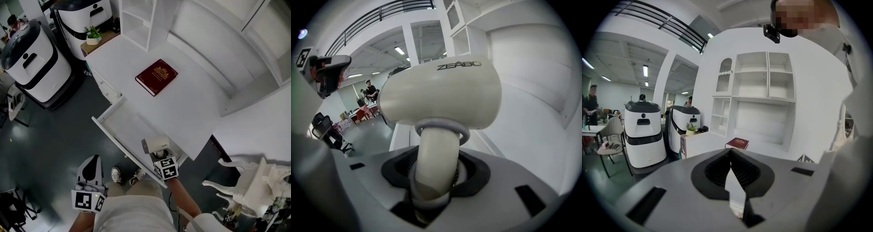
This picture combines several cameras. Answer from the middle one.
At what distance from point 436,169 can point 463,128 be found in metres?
0.053

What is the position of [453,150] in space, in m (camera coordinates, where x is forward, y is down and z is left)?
(0.068, 0.040, -0.020)

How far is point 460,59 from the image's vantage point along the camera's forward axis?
60 mm

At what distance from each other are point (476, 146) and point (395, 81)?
300 mm

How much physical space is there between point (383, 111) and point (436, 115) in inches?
3.36

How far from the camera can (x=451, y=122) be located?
6.8 cm

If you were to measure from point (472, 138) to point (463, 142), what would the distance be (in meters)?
0.201

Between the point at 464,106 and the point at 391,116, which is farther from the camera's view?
the point at 391,116

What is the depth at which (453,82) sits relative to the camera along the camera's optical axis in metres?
0.060

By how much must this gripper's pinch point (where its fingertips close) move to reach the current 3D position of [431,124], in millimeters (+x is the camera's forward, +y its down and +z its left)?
(-36, -42, -2)

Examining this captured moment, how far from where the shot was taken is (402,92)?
75 mm

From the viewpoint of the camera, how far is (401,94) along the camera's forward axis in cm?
7.6

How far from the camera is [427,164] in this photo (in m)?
0.063

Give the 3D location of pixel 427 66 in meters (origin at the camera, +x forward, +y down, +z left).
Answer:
(0.071, -0.055, 0.010)

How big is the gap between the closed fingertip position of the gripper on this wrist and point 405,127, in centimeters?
23.7

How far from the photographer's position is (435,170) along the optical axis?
6.0 cm

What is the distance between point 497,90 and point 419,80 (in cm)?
8.0

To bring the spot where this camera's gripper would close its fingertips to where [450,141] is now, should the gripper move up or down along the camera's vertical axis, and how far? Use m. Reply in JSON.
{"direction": "up", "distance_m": 0.024}

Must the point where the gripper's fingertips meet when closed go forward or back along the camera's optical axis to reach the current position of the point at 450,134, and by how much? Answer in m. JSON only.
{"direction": "back", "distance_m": 0.037}

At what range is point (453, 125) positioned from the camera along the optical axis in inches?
2.64

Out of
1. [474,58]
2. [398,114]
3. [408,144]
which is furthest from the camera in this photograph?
[408,144]

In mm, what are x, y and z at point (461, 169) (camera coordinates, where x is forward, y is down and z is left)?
(61, 62, -29)

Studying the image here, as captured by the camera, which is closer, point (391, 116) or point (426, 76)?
point (426, 76)

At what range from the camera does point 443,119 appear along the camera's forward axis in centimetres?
7.0

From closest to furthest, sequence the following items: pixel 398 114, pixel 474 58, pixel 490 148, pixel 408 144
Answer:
pixel 474 58, pixel 398 114, pixel 490 148, pixel 408 144

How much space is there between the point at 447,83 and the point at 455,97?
16 millimetres
